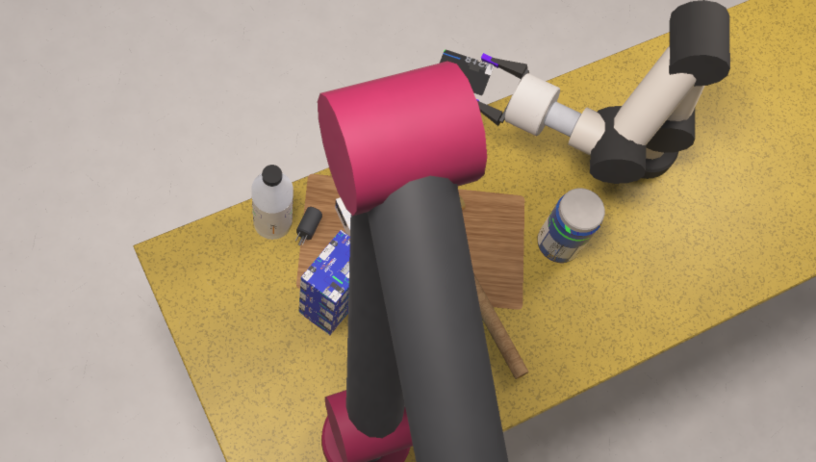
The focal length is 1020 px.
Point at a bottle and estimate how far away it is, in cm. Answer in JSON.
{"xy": [272, 203], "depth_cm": 154.3}
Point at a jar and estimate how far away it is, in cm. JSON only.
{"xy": [571, 225], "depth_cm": 157.8}
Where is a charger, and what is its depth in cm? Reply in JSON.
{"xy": [308, 224], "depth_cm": 164.7}
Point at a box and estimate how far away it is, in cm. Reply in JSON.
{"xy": [327, 286], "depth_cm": 146.8}
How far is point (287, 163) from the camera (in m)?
2.424
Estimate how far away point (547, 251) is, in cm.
169.2
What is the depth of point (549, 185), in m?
1.766
